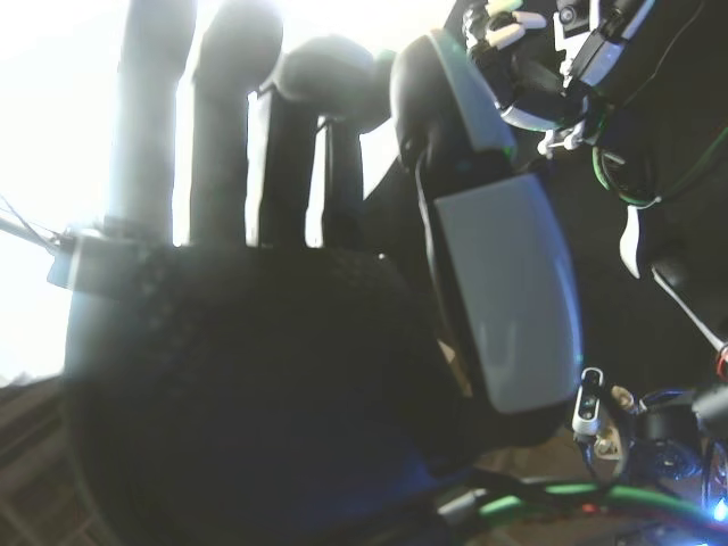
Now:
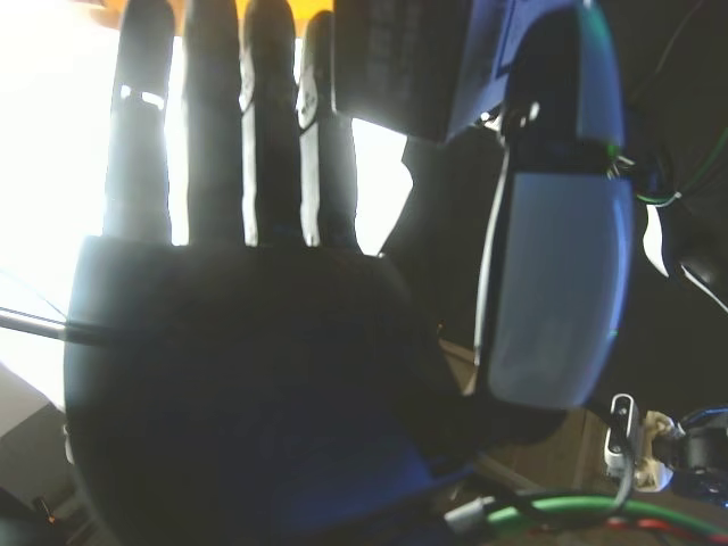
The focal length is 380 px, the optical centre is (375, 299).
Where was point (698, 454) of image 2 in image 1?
[659, 428]
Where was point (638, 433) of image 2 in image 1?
[604, 405]
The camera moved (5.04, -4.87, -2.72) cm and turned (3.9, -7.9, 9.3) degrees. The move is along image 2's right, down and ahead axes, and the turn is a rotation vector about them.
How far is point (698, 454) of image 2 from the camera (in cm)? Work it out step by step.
Match in image 1: (659, 428)
Lens distortion: too large to triangulate
Depth ≈ 37.5 cm
